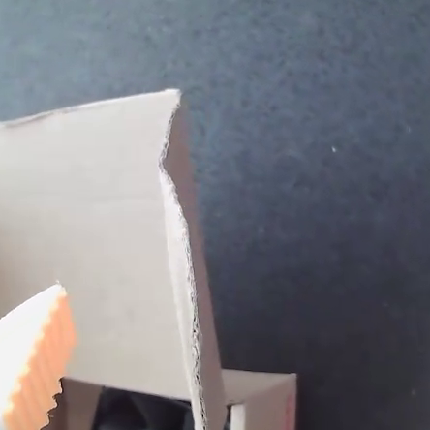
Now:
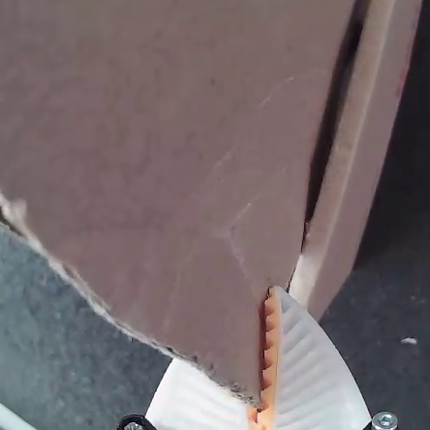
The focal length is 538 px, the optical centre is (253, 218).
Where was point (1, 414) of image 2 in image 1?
out of view
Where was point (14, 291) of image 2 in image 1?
out of view
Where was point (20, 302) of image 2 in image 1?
out of view
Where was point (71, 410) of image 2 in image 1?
out of view
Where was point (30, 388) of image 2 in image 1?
out of view
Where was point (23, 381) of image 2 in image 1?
out of view
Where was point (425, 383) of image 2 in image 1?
out of view
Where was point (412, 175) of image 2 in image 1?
out of view
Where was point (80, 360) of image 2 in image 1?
out of view
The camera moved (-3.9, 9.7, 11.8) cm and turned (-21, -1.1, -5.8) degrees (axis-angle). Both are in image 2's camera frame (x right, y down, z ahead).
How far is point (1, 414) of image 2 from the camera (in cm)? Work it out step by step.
Match in image 1: out of view, so can't triangulate
Depth: about 31.2 cm
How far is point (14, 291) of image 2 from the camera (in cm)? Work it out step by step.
Match in image 1: out of view, so can't triangulate
Depth: about 29.0 cm
